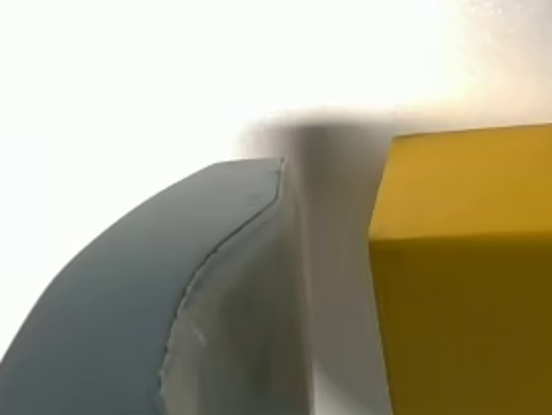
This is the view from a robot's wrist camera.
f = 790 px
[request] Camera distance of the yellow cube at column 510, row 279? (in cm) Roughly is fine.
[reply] About 11 centimeters
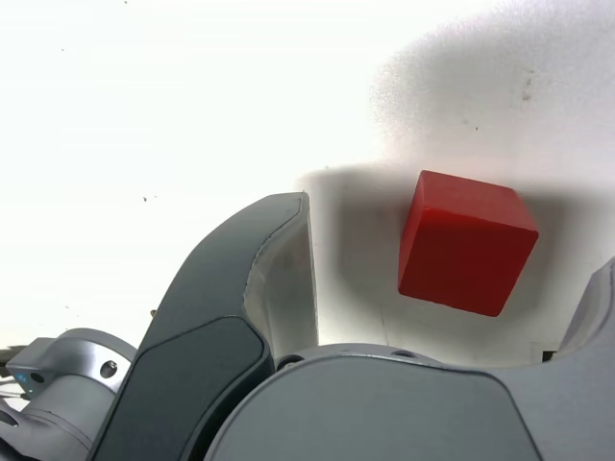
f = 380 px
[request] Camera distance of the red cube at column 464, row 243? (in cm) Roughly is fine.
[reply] About 14 centimeters
